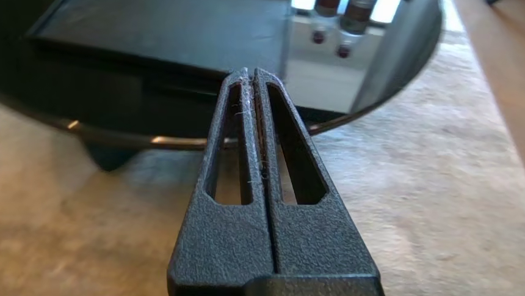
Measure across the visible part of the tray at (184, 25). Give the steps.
Actual size ≈ 36.3 cm
Opposite edges: (51, 4), (285, 42)
Size in pixels = √((285 − 51)² + (42 − 4)²) = 237 px
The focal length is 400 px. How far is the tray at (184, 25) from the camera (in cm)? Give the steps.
Distance = focal length × actual size ÷ size in pixels = 400 × 36.3 ÷ 237 = 61.3 cm
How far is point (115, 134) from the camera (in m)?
0.467
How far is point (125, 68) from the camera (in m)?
0.543
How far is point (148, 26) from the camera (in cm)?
60.0
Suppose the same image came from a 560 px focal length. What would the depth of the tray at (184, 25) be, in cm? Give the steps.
Distance = focal length × actual size ÷ size in pixels = 560 × 36.3 ÷ 237 = 85.8 cm
